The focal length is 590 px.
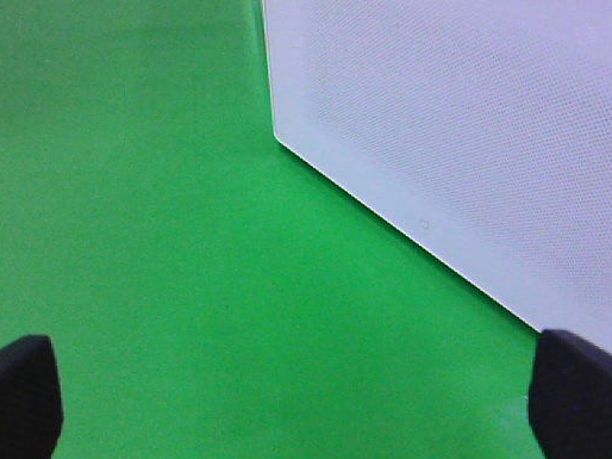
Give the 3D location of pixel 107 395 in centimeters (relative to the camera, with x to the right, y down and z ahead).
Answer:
(-13.5, 11.2, 40.1)

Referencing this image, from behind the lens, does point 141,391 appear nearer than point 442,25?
No

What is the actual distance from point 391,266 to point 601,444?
0.366m

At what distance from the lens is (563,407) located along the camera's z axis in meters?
0.110

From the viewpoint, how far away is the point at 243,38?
706mm

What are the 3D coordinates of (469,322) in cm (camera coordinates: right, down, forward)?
(11.8, 6.7, 42.7)

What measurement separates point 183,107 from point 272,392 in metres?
0.342

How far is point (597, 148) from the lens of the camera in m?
0.303

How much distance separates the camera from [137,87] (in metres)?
0.646

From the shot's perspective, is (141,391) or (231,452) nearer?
(231,452)

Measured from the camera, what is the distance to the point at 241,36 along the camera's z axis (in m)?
0.708

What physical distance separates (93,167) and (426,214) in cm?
32.1

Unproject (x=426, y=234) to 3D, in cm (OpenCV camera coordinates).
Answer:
(9.3, 0.4, 45.5)

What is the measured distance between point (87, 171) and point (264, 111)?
0.607 feet

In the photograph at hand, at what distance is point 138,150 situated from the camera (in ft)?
1.884

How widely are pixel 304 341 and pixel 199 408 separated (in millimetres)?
85

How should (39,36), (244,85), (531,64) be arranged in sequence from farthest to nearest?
(39,36) > (244,85) > (531,64)

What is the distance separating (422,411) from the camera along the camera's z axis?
0.384 m

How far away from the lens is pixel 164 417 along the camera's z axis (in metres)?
0.389

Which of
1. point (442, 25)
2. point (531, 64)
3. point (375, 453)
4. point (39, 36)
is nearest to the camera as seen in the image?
point (531, 64)

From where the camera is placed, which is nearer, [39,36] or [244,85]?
[244,85]

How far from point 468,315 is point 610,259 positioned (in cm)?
12.0

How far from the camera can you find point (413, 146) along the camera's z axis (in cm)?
41.2
